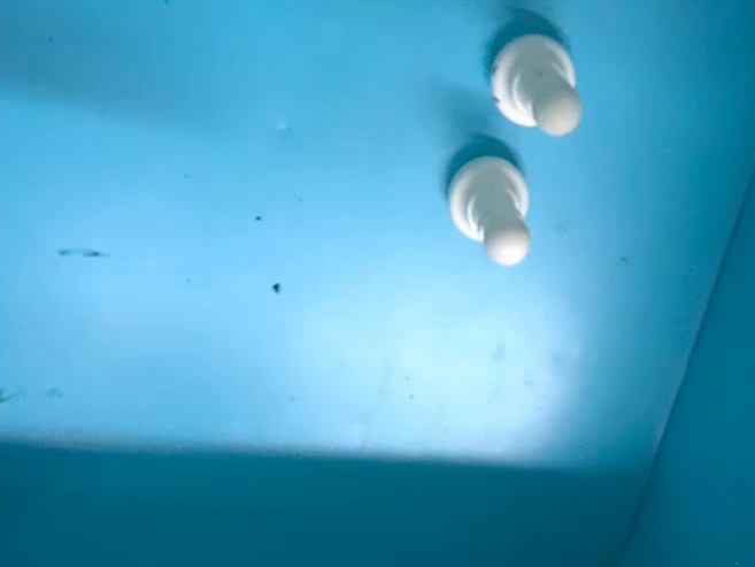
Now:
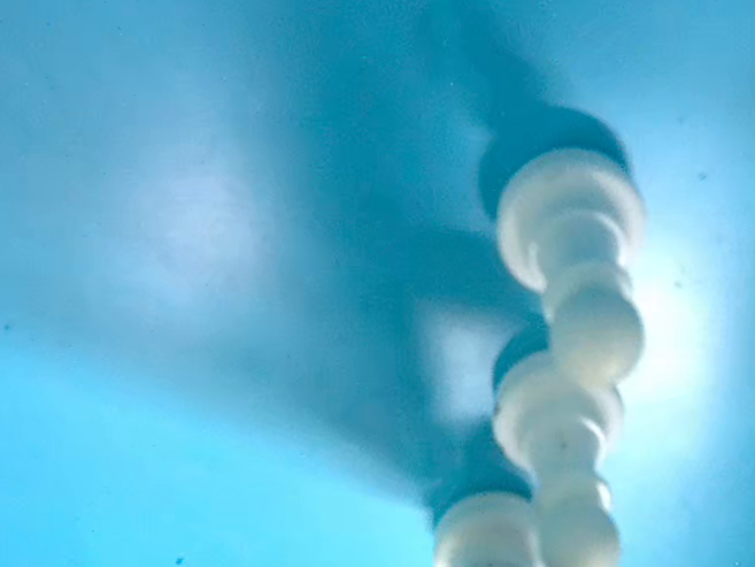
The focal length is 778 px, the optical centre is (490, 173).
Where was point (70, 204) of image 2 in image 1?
out of view
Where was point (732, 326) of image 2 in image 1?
[640, 22]
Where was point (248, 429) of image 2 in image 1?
[323, 95]
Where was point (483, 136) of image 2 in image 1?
out of view
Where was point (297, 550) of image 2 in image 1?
[345, 207]
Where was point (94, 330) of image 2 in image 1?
[227, 5]
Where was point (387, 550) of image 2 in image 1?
[410, 209]
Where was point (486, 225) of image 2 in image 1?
out of view
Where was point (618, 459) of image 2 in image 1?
[570, 130]
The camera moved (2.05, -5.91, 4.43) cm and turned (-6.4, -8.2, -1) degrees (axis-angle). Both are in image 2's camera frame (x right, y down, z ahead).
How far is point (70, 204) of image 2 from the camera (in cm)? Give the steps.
Same point in image 1: out of view, so can't triangulate
Depth ≈ 8.2 cm
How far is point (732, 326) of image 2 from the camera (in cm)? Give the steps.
Same point in image 1: (640, 22)
Lens distortion: small, but non-square pixels can throw off triangulation
Depth ≈ 9.4 cm
